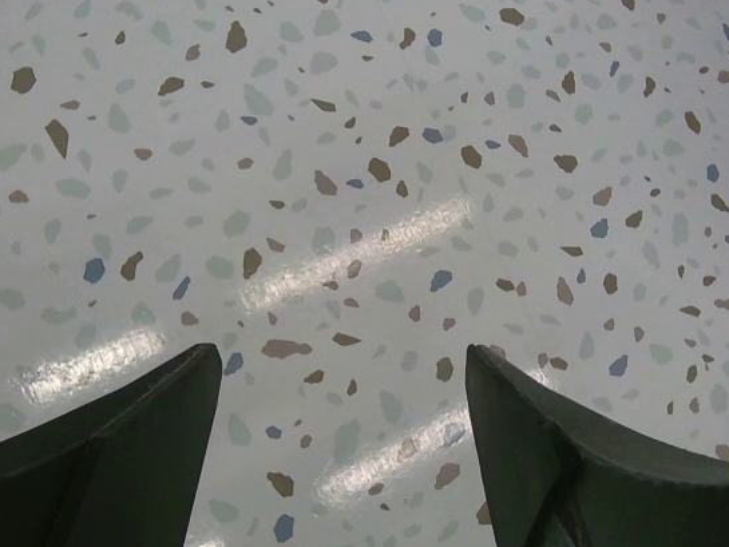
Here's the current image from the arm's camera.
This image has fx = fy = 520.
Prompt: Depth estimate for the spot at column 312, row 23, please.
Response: Roughly 37.9 cm

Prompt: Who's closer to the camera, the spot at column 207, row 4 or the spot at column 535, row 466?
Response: The spot at column 535, row 466

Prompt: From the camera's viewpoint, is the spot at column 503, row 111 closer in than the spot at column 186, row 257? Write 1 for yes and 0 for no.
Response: 0

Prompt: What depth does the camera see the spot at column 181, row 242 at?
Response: Roughly 33.4 cm

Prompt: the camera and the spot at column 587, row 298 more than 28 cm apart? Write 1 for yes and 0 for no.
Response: 1

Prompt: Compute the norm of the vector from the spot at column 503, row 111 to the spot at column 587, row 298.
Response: Roughly 15.4 cm

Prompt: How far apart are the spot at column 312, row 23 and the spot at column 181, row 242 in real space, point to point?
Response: Roughly 18.7 cm

